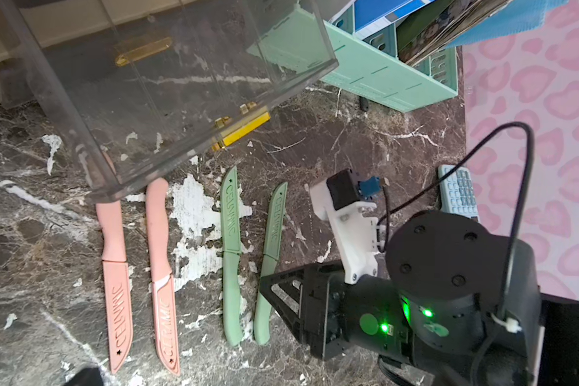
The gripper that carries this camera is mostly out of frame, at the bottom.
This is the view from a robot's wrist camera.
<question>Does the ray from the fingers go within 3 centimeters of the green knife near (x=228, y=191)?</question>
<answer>No.</answer>
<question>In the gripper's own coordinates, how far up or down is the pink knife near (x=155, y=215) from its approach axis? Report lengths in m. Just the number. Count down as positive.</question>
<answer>0.060</answer>
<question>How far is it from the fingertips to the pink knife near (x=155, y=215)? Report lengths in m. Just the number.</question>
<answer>0.227</answer>
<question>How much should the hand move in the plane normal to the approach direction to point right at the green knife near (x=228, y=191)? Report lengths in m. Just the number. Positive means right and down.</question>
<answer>[-0.038, 0.063]</answer>
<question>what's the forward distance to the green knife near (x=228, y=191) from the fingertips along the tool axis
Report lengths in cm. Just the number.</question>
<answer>25.0</answer>
